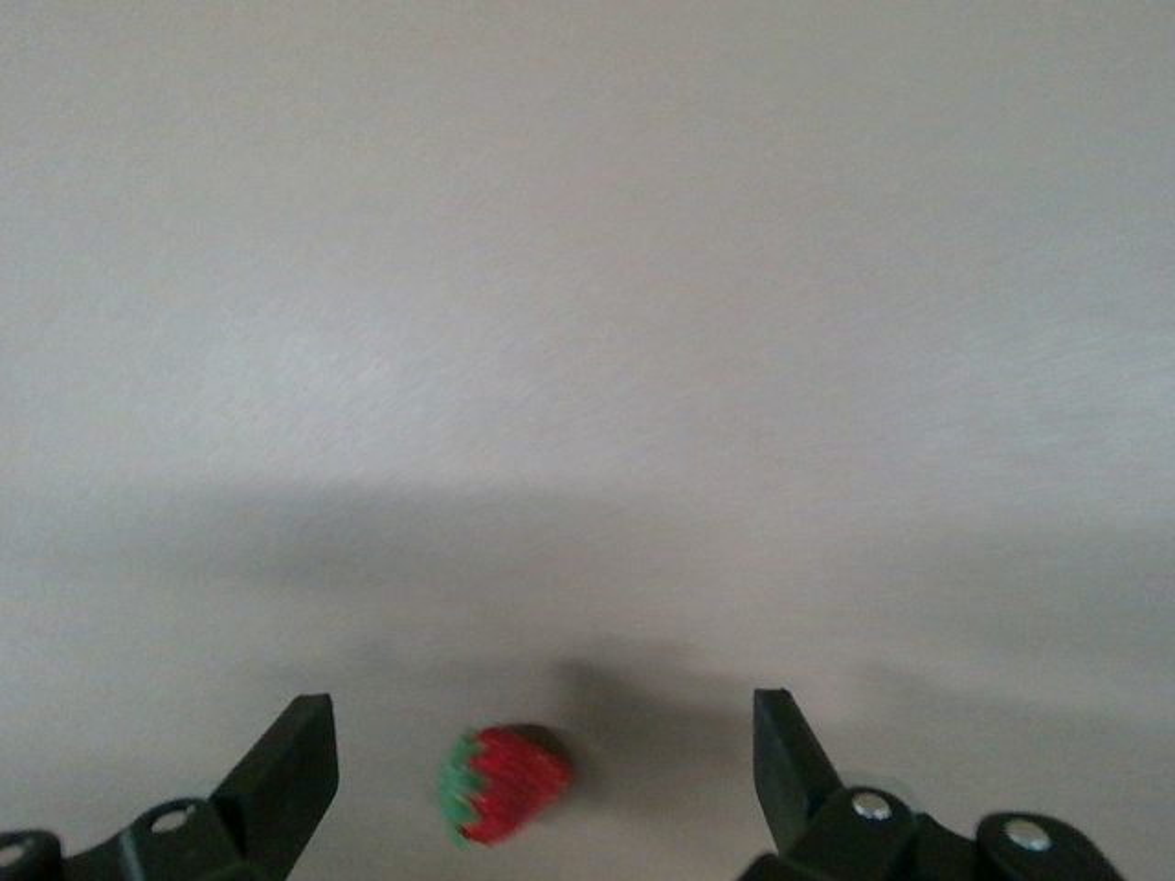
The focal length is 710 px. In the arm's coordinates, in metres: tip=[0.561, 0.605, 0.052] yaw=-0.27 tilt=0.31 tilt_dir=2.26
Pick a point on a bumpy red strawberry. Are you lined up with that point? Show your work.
Bumpy red strawberry: at (500, 779)
Where the gripper would land: (597, 650)
Error right in the image: about -0.024 m
Error up in the image: about -0.033 m
Image right, in the arm's axes = (cos(yaw), sin(yaw)) = (cos(-0.27), sin(-0.27)) = (0.964, -0.267)
Image up, in the arm's axes = (-sin(yaw), cos(yaw)) = (0.267, 0.964)
Move = error right * image right + error up * image up = -0.024 * (0.964, -0.267) + (-0.033) * (0.267, 0.964) = (-0.032, -0.025) m
Target = tip + move = (0.561, 0.605) + (-0.032, -0.025) = (0.529, 0.580) m
Length of the move = sqrt((-0.032)^2 + (-0.025)^2) = 0.041 m
Lined up (within 0.02 m)? 0.041 >= 0.02, so no
